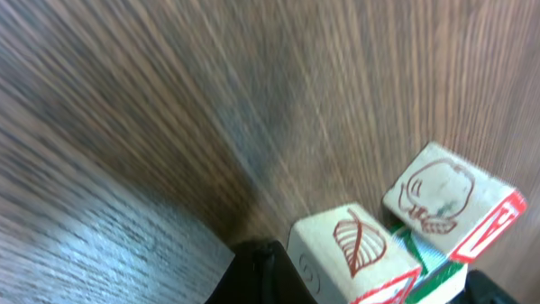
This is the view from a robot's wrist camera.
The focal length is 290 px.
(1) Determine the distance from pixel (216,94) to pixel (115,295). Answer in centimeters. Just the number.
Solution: 6.3
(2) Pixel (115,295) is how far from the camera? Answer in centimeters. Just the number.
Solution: 7.9
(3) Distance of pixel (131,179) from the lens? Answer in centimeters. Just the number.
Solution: 6.3
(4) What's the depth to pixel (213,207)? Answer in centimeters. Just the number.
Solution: 7.8
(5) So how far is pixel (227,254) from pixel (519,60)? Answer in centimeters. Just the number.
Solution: 12.6
